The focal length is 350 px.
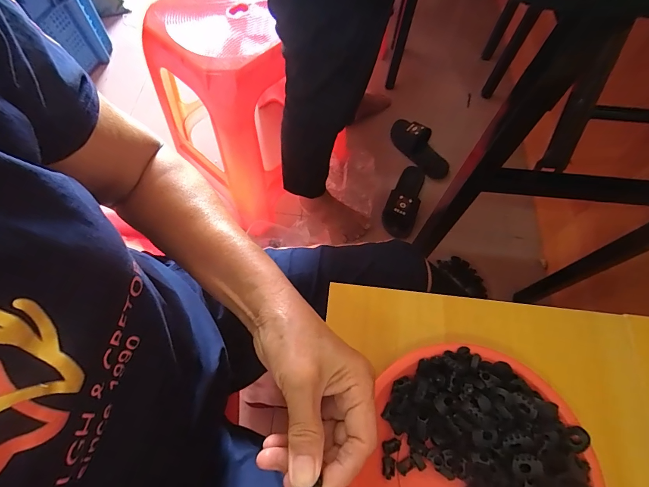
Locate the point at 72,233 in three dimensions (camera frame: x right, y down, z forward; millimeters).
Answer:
(-132, -5, 181)

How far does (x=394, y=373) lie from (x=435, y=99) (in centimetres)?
114.9

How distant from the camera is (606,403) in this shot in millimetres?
317

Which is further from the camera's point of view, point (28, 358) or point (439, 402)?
point (439, 402)

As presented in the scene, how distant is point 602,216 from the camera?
833 millimetres

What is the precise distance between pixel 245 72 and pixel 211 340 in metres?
0.450

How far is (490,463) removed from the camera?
0.264 metres

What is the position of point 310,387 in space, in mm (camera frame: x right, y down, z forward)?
(-9, 92, 221)

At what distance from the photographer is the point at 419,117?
125.9cm

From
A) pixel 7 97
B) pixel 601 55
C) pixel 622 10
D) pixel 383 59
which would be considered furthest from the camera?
pixel 383 59

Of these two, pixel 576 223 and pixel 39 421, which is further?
pixel 576 223

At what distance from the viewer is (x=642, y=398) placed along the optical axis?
12.35 inches

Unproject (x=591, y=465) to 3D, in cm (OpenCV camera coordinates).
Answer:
(21.0, 17.4, 27.2)

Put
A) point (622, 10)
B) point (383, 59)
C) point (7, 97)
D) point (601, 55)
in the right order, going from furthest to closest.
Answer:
1. point (383, 59)
2. point (601, 55)
3. point (622, 10)
4. point (7, 97)

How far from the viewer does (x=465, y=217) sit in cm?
95.0

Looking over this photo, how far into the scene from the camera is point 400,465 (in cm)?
28.9

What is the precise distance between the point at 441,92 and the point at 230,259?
3.793ft

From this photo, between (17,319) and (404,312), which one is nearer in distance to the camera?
(17,319)

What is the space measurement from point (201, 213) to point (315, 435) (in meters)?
0.201

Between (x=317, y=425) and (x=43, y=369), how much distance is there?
0.152 m

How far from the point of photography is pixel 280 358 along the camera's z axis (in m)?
0.231

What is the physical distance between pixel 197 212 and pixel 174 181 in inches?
1.45

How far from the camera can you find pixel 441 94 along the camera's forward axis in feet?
3.924
